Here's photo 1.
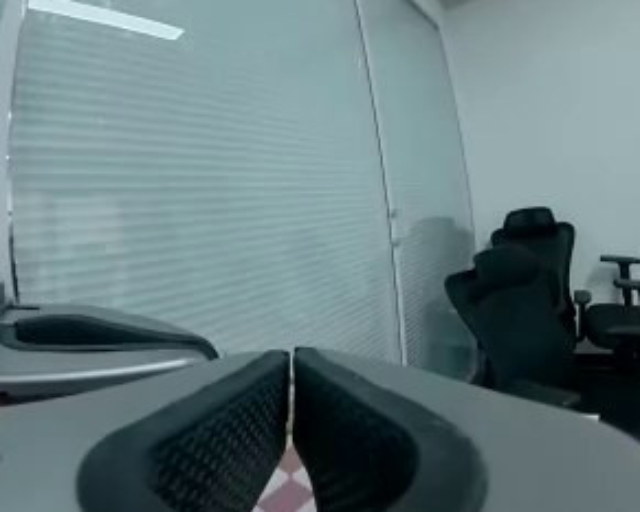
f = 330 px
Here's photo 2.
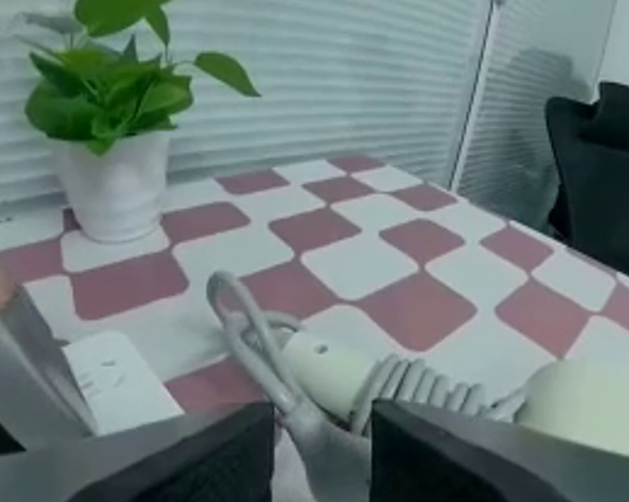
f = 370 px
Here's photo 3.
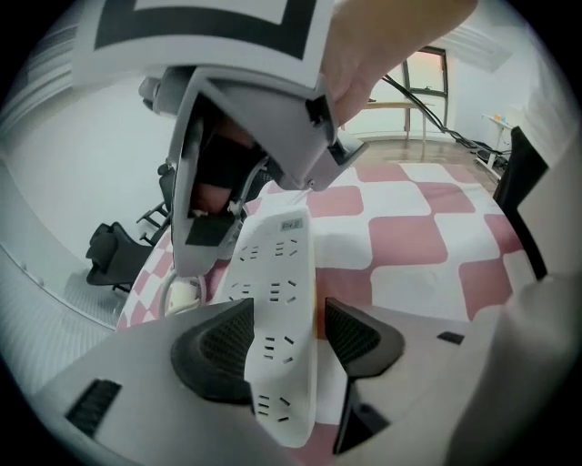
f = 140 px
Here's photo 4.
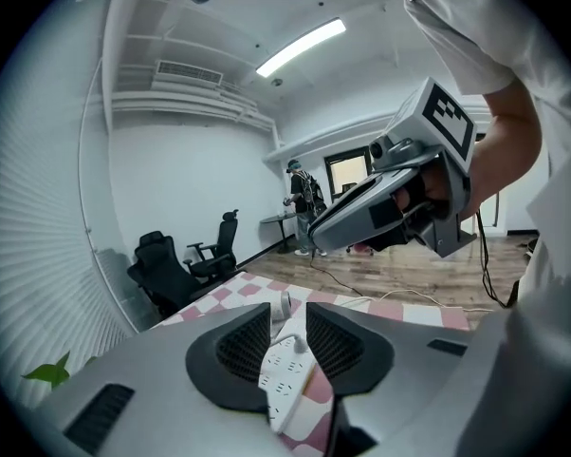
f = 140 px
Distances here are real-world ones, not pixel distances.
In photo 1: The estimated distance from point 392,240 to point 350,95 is 524 mm.
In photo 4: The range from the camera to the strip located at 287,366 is 186 mm.
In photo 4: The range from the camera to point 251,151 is 2675 mm.
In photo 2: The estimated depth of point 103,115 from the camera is 232 mm.
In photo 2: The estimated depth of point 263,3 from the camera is 400 mm.
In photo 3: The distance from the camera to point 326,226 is 167 mm.
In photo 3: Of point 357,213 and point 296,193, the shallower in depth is point 357,213.
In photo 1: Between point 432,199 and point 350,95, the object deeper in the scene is point 432,199.
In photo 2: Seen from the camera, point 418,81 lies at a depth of 628 mm.
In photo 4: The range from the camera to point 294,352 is 212 mm.
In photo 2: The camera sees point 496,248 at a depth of 348 mm.
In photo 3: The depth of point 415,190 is 150 mm.
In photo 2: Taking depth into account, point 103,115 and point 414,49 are 551 mm apart.
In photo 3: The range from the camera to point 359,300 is 105 mm.
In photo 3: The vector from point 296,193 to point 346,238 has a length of 125 mm.
